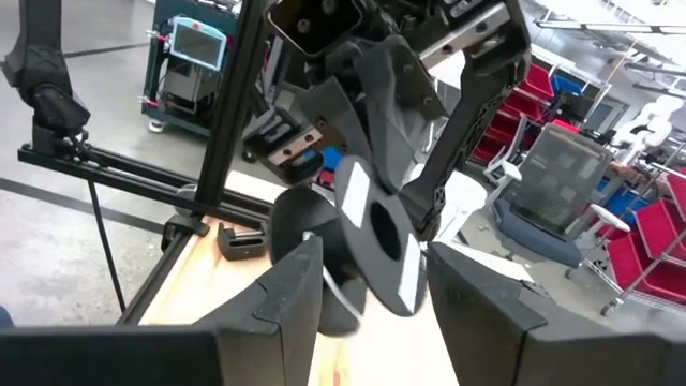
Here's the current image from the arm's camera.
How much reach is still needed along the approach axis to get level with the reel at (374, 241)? 2.5 cm.
